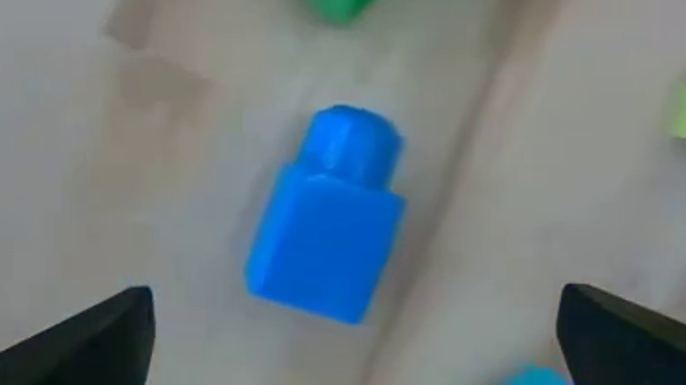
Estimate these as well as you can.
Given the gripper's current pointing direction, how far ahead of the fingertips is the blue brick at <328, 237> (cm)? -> 5.0
